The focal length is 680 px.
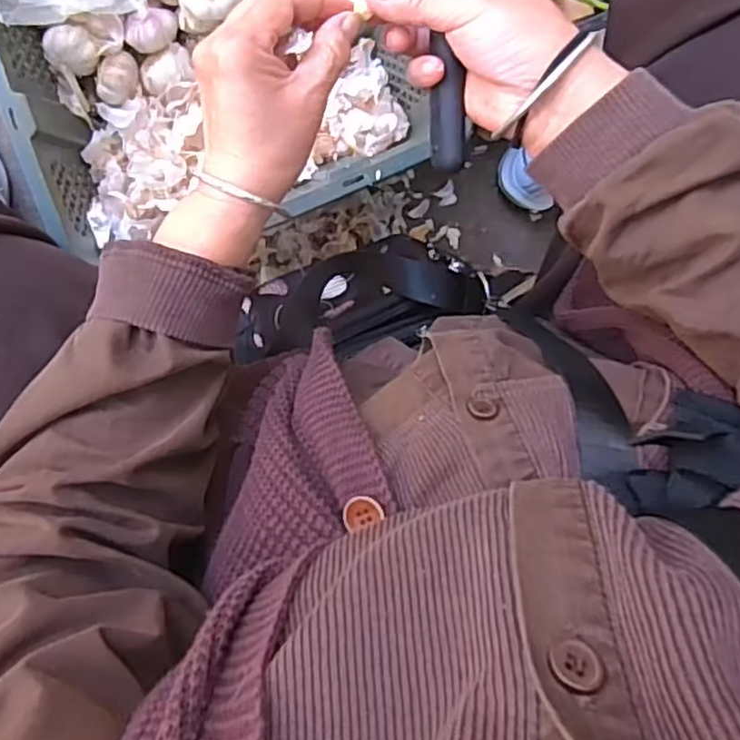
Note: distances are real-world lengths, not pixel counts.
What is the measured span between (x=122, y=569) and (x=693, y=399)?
26.4cm

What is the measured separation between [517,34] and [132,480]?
0.891ft

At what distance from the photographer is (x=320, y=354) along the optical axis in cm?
36.2

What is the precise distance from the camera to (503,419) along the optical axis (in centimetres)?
32.7

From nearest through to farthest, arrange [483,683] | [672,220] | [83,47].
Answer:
[483,683], [672,220], [83,47]

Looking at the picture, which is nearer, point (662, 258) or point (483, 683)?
point (483, 683)

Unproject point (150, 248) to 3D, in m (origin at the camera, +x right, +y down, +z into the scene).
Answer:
(-0.109, -0.061, 0.317)

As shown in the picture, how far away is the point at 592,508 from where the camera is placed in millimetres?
228

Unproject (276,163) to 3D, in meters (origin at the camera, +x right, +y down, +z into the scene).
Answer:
(-0.047, -0.102, 0.318)

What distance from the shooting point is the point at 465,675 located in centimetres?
20.8

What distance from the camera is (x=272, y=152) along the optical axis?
314 millimetres

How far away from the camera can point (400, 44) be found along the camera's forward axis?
1.113 ft

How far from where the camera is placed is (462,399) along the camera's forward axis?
1.095ft

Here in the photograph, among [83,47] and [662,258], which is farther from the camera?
[83,47]

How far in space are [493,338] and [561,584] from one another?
16.5cm

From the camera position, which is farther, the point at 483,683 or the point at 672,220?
the point at 672,220

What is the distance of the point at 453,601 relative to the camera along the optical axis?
0.726 ft

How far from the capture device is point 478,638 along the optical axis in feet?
0.694

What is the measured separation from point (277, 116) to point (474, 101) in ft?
0.340

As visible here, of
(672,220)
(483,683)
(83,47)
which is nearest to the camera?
(483,683)

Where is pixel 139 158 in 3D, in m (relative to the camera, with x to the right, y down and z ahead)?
(-0.199, -0.183, 0.539)

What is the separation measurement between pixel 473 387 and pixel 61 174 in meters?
0.397

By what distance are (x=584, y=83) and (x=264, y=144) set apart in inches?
5.87
